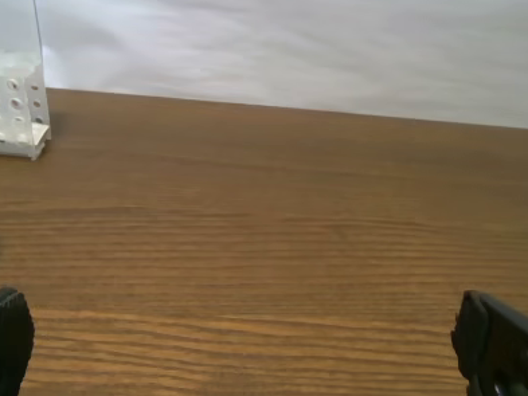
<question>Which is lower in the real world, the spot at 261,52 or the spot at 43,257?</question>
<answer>The spot at 43,257.</answer>
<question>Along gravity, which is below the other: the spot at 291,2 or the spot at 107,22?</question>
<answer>The spot at 107,22.</answer>
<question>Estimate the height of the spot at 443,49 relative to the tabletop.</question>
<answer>10.7 cm.</answer>
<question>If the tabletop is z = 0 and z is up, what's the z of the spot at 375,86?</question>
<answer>4.5 cm.</answer>
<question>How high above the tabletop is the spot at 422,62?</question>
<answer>8.6 cm.</answer>
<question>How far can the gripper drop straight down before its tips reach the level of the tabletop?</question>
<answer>17.2 cm.</answer>
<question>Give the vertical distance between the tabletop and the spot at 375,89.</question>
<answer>4.0 cm.</answer>
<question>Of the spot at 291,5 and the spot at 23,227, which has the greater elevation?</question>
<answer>The spot at 291,5.</answer>
